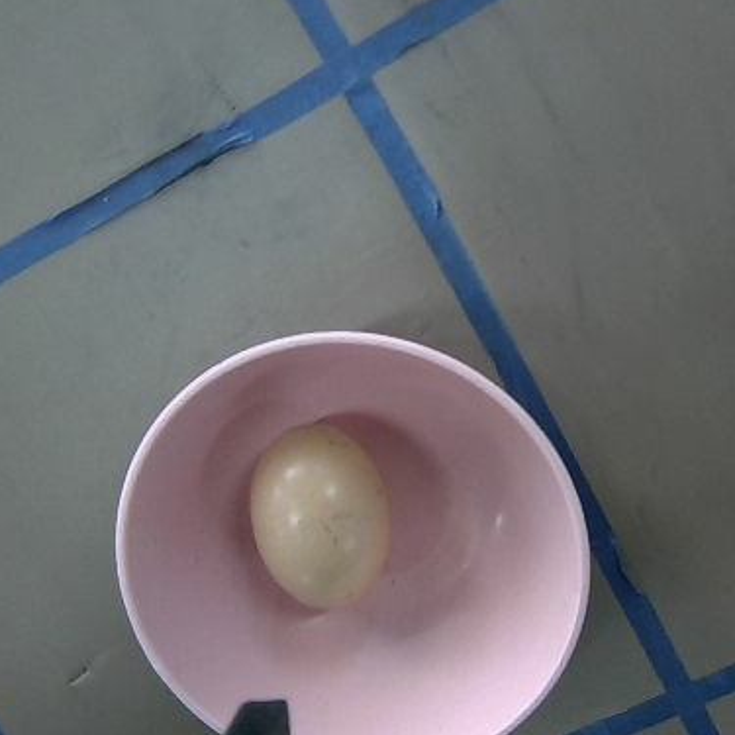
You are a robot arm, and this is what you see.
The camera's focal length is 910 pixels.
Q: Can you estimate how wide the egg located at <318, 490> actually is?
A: about 0.043 meters
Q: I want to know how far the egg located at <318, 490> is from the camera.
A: about 0.278 meters
